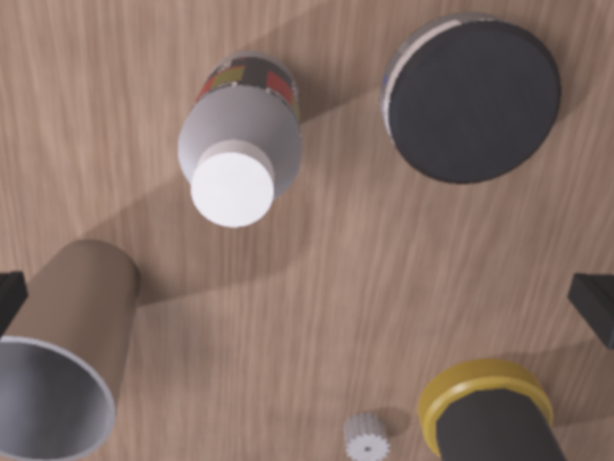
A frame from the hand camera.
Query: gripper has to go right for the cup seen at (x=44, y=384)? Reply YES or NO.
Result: NO
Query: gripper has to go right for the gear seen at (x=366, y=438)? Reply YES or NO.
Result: YES
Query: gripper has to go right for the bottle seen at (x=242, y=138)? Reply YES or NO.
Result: NO
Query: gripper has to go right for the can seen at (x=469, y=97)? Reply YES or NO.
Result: YES
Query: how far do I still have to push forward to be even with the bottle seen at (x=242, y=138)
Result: 10.8 centimeters
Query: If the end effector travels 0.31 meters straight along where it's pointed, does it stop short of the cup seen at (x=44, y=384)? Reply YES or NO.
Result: NO
